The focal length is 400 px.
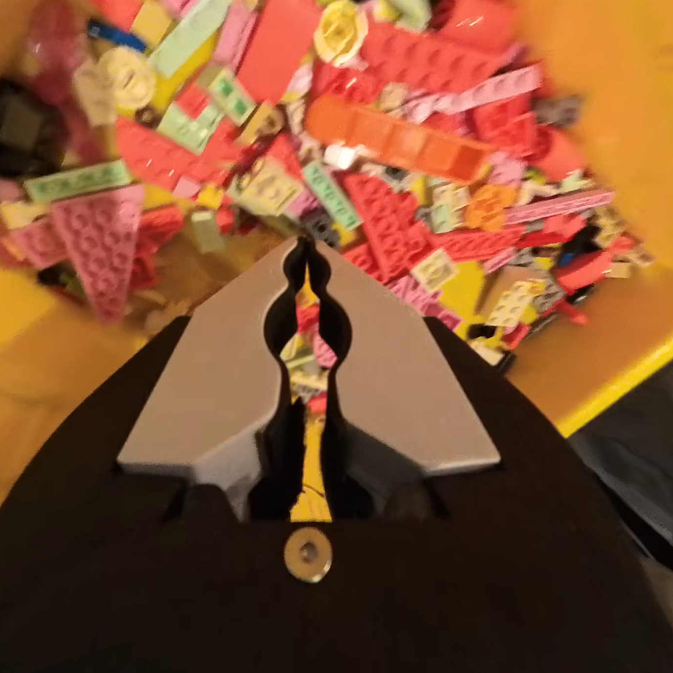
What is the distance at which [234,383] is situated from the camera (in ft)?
0.260

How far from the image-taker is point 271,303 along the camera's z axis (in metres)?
0.099

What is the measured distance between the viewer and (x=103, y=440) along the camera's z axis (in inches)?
2.69

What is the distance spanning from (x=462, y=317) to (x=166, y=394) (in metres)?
0.177

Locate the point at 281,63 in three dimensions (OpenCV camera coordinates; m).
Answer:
(-0.018, -0.086, 0.113)

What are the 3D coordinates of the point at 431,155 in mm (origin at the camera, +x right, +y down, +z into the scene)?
(35, -69, 143)

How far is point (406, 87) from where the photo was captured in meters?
0.130

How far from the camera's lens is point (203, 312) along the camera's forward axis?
9.6 cm

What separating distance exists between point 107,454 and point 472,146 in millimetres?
146

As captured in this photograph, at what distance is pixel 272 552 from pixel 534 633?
3.1 centimetres

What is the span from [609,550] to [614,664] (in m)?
0.016

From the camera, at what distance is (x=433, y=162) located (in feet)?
0.480

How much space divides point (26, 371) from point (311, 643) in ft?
0.406

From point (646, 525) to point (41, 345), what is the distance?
0.597m

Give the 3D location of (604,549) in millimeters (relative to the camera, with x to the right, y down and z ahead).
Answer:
(36, 28, 61)

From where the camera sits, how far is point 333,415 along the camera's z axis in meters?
0.078

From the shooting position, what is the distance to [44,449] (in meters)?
0.067

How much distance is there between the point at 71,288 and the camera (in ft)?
0.472
